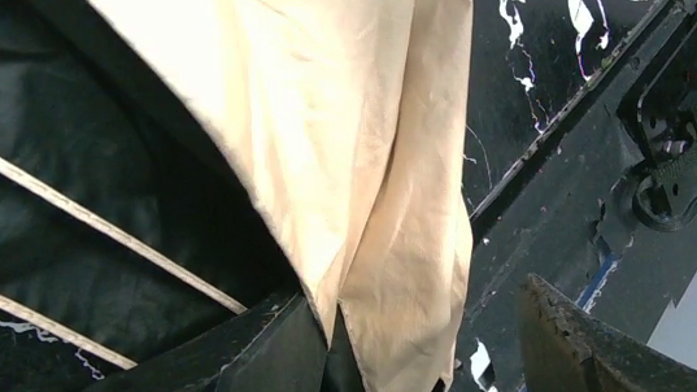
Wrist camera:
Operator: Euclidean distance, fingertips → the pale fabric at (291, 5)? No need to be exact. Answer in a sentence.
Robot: The pale fabric is located 76 millimeters from the end effector's fingertips.
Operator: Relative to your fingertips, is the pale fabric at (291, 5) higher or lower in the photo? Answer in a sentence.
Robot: The pale fabric at (291, 5) is higher in the photo.
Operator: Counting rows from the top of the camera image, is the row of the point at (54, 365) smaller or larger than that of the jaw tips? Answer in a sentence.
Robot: The row number is larger for the point at (54, 365).
